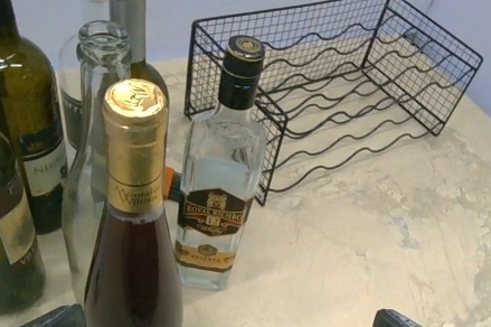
The physical width of the gold-and-dark label at pixel x=215, y=211 comes out to 2.3 inches.
Of the gold-and-dark label at pixel x=215, y=211 and the rack, the more distant from the viewpoint is the rack.
